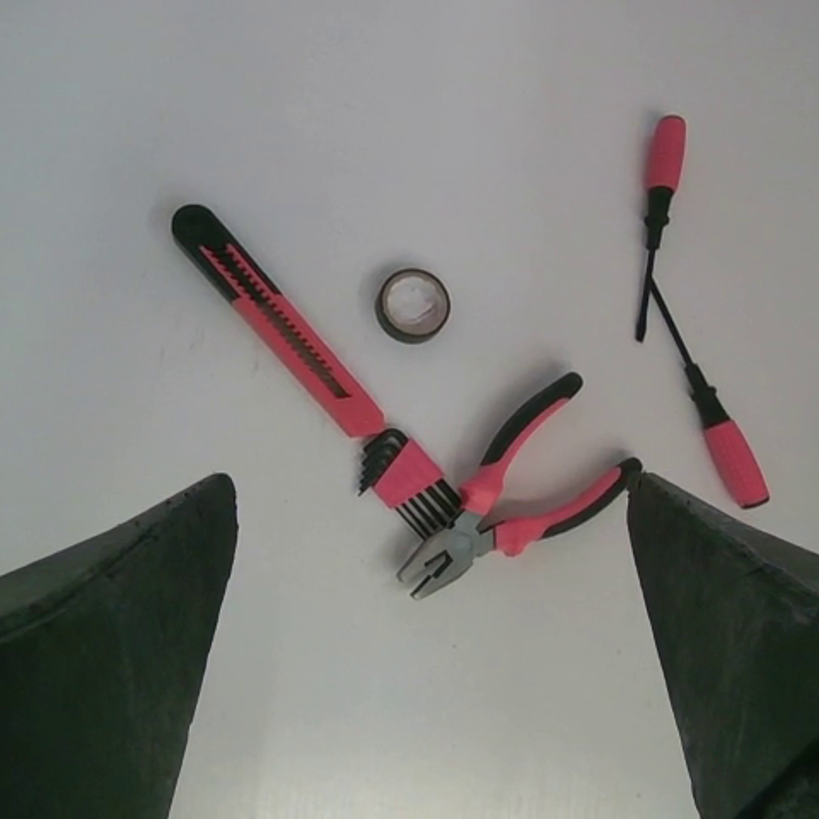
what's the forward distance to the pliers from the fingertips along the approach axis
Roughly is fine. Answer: 86 millimetres.
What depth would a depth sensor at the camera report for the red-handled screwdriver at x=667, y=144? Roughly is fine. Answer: 447 millimetres.
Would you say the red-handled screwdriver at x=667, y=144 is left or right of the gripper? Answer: Right.
